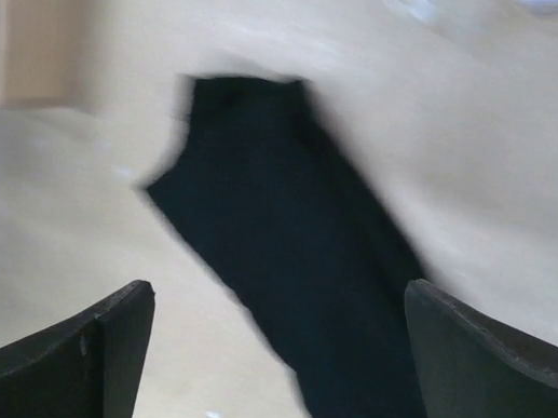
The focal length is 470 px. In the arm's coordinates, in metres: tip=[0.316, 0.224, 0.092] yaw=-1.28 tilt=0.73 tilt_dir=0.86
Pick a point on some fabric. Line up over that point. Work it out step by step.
Fabric: pixel (263, 198)
Going straight down, the gripper lands at: (354, 228)
Error right in the picture ≈ -0.044 m
Error up in the picture ≈ 0.011 m
Picture right, in the arm's axes = (cos(yaw), sin(yaw)) = (cos(-1.28), sin(-1.28)) = (0.287, -0.958)
Picture up, in the arm's axes = (-sin(yaw), cos(yaw)) = (0.958, 0.287)
Move = error right × picture right + error up × picture up = -0.044 × (0.287, -0.958) + 0.011 × (0.958, 0.287) = (-0.002, 0.045) m
Target = tip + move = (0.316, 0.224) + (-0.002, 0.045) = (0.314, 0.269) m
Distance to move = √((-0.002)² + 0.045²) = 0.045 m
Lined up before moving (within 0.02 m)? 0.045 ≥ 0.02, so no
